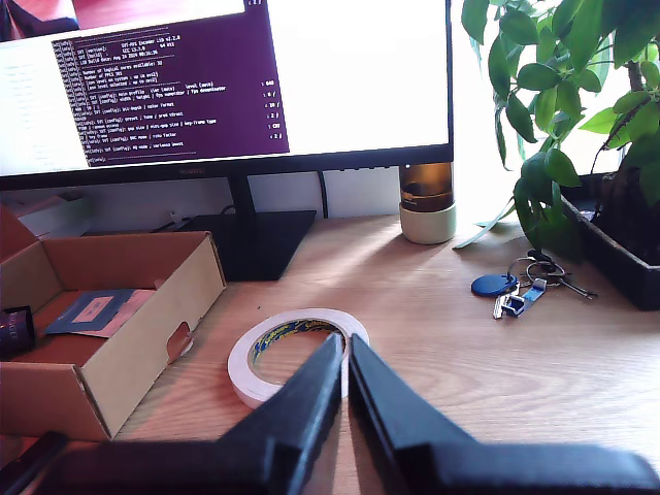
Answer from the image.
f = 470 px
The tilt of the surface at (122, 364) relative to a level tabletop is 88 degrees.
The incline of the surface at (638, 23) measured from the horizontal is 77 degrees.
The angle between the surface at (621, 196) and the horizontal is 69 degrees.
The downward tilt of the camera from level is 26 degrees.
